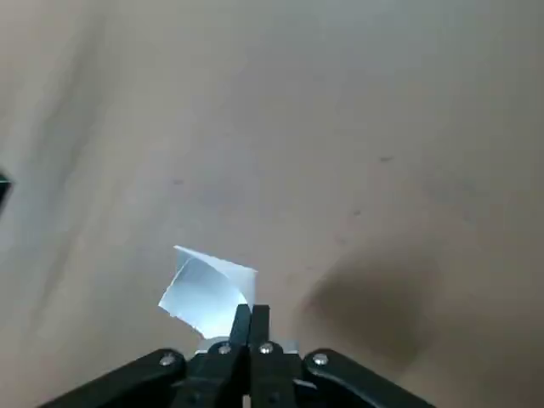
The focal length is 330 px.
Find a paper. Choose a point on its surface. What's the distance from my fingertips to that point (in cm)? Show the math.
Where the fingertips would meet: at (255, 320), depth ≈ 15.6 cm
Paper: at (208, 286), depth ≈ 17.8 cm
Ahead = object depth - fingertip depth = 17.8 - 15.6 = 2.2 cm
Right of the fingertips ≈ -2.6 cm
Down from the fingertips ≈ -1.0 cm
Total distance = sqrt(ahead^2 + right^2 + down^2) = sqrt(2.2^2 + (-2.6)^2 + (-1.0)^2) = 3.5 cm
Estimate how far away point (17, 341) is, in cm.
36.8
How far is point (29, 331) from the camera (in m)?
0.359
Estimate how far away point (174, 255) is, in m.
0.270
